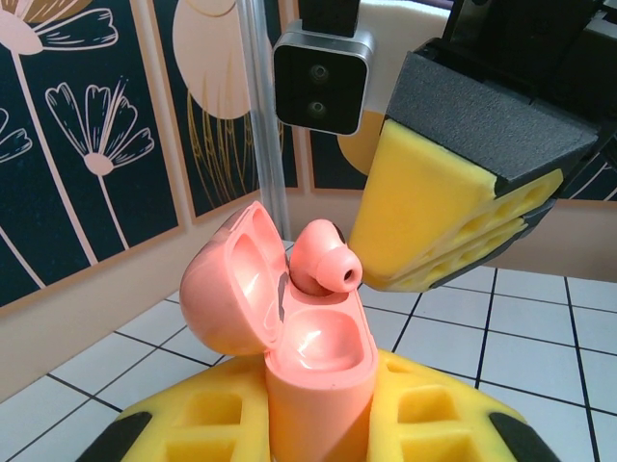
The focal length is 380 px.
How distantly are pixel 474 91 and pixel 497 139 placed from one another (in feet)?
0.06

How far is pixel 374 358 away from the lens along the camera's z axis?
69 mm

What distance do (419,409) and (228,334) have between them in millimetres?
37

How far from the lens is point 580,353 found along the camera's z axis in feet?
1.46

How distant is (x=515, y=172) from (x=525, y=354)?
1.468ft

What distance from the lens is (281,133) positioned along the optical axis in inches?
33.30

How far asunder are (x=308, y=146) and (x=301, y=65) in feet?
2.21

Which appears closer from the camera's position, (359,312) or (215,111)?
(359,312)

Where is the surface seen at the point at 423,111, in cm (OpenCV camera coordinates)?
(3.2, -3.3, 10.3)

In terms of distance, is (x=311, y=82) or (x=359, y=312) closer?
(x=359, y=312)

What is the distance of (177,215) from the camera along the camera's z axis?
66.9 cm

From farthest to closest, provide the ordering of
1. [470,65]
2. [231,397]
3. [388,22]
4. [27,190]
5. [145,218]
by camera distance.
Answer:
[145,218]
[27,190]
[388,22]
[470,65]
[231,397]

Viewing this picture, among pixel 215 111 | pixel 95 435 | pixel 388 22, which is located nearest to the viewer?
pixel 388 22

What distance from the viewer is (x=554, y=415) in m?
0.37

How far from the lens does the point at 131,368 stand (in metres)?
0.49

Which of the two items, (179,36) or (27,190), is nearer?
(27,190)

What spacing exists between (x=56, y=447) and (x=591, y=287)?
725 mm

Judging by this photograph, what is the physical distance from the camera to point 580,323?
494mm

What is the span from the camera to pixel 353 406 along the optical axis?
0.208 feet

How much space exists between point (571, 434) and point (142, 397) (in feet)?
1.46

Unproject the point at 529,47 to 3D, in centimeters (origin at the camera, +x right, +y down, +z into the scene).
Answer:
(6.9, -5.8, 11.7)

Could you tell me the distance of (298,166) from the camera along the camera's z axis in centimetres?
85.6

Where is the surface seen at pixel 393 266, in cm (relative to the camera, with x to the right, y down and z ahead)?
(2.3, 0.9, 10.0)
